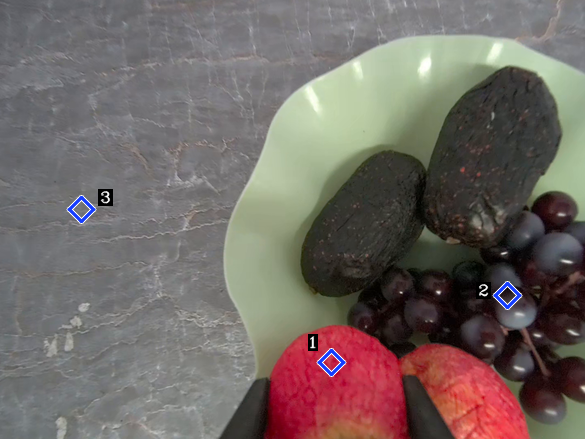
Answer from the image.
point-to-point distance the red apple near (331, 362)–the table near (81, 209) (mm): 209
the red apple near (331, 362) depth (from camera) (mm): 82
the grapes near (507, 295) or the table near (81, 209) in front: grapes
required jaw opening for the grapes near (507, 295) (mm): 17
